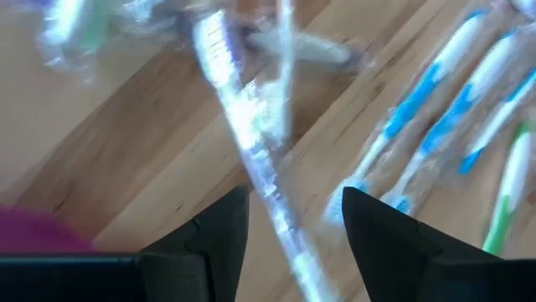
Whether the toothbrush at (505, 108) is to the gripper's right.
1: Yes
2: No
1: Yes
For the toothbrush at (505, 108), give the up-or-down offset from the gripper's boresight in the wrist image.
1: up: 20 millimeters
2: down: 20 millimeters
1: up: 20 millimeters
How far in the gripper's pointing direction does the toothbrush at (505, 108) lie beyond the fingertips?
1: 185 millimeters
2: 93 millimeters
2: 93 millimeters
